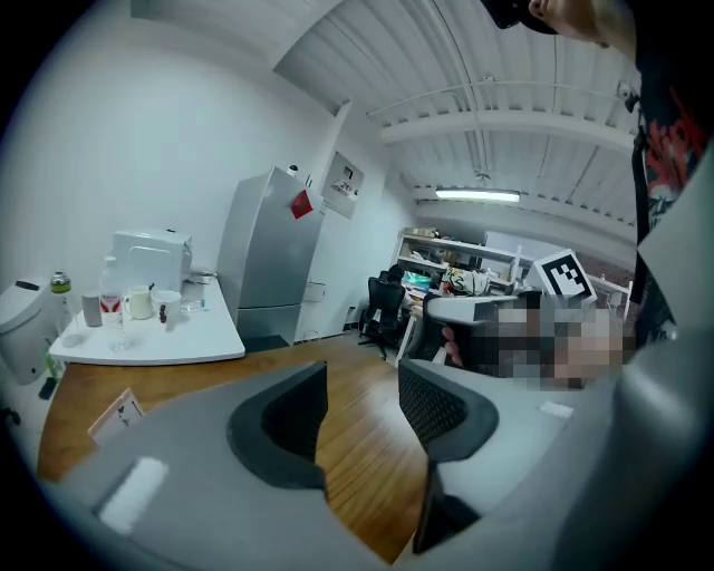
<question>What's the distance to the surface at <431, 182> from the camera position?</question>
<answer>293.1 centimetres.</answer>
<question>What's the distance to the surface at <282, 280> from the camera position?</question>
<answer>108.9 centimetres.</answer>
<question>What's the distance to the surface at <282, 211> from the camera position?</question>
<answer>93.6 centimetres.</answer>
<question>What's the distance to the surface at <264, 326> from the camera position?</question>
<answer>105.4 centimetres.</answer>
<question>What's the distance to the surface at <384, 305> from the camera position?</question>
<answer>212.8 centimetres.</answer>
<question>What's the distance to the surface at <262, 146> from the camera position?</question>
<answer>108.6 centimetres.</answer>
